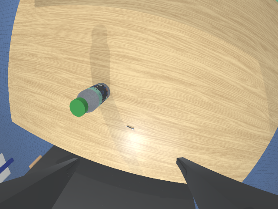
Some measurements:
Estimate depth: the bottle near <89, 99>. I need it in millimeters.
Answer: 227mm.
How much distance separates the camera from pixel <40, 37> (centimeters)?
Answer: 28.9cm.
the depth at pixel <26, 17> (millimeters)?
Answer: 269mm.
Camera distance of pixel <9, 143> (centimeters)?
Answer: 140.6cm.
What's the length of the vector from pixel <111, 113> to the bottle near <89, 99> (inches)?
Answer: 4.6in.
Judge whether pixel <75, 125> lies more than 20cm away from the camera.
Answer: Yes.
